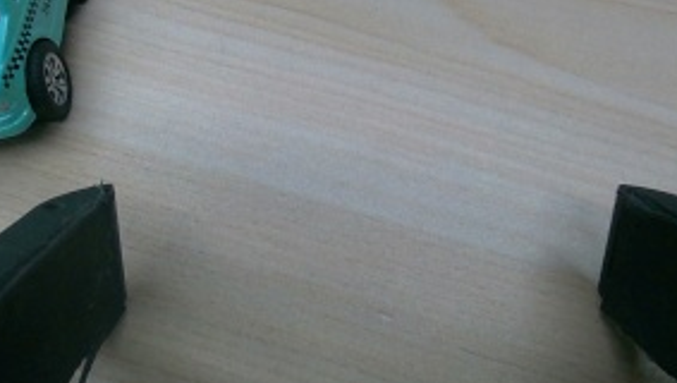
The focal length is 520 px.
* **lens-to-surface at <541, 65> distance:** 12.6 cm
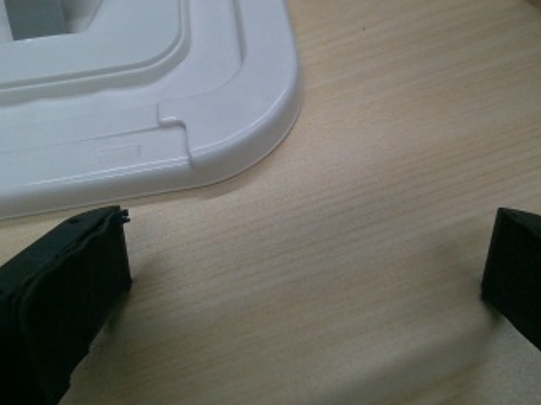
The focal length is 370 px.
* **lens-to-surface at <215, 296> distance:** 9.9 cm
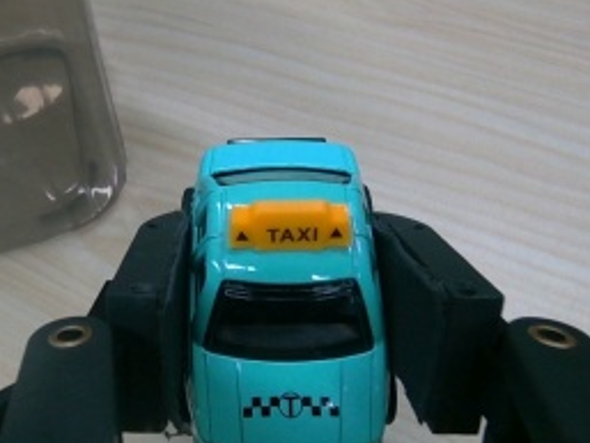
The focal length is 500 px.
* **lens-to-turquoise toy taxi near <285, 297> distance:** 8.4 cm
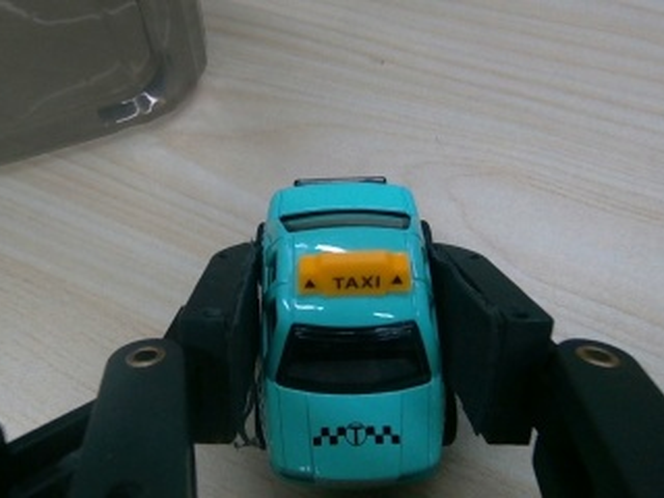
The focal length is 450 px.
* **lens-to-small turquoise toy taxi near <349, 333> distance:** 7.2 cm
